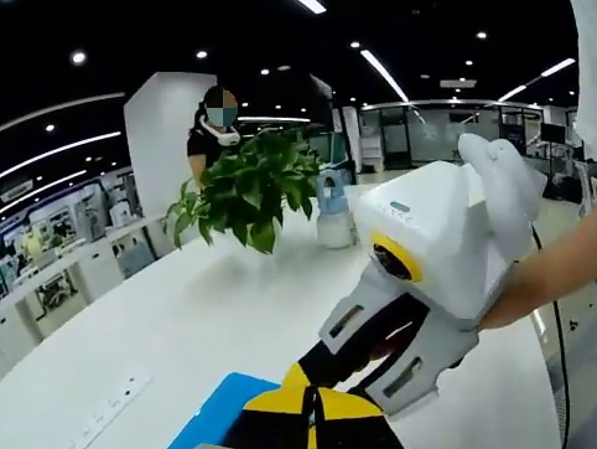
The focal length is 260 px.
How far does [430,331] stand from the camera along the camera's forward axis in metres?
0.116

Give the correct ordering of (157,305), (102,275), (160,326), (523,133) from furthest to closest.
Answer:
(523,133) > (102,275) > (157,305) > (160,326)

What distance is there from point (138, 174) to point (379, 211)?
11.658 feet

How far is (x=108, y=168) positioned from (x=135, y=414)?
495.7 centimetres

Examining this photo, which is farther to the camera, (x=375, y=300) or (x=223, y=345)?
(x=223, y=345)

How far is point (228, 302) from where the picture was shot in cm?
53.9

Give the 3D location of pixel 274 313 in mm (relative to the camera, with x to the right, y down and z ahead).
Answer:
(-47, 165, 468)

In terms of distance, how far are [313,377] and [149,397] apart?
33.1 centimetres

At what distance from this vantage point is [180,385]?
316 mm

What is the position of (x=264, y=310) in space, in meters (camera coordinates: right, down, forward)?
(-0.067, 0.165, 0.482)

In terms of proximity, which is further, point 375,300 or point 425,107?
point 425,107

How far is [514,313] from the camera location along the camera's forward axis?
116 mm

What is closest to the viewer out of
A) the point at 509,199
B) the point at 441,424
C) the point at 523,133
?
the point at 509,199

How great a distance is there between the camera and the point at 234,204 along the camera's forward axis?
56.7cm

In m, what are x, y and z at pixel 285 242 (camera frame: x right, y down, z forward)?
(-0.042, 0.057, 0.835)

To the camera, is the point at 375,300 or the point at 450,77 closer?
the point at 375,300

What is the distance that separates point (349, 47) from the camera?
3.411 m

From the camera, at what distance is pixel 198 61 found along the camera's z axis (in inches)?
114.08

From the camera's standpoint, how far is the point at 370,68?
13.492 feet

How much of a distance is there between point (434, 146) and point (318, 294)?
5.708m

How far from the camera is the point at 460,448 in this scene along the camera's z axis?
147 millimetres

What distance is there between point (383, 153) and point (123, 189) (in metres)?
5.270

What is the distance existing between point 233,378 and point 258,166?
0.442 meters
